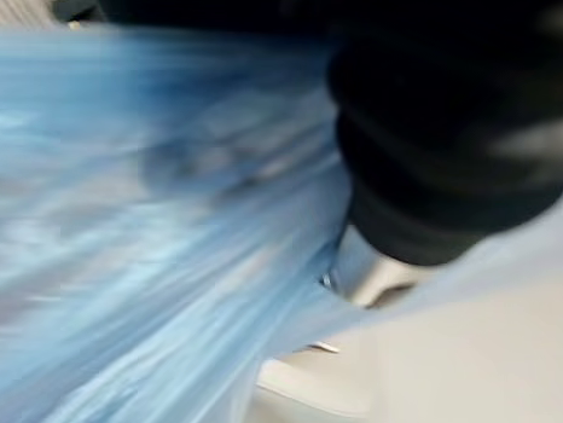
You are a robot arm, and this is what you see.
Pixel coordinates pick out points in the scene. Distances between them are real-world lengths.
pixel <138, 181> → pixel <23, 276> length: 51 millimetres
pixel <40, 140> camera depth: 97 millimetres
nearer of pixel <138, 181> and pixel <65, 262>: Pixel <138, 181>
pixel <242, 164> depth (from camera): 88 millimetres
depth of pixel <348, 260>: 98 millimetres
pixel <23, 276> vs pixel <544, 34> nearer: Pixel <544, 34>
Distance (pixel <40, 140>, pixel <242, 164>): 51 millimetres
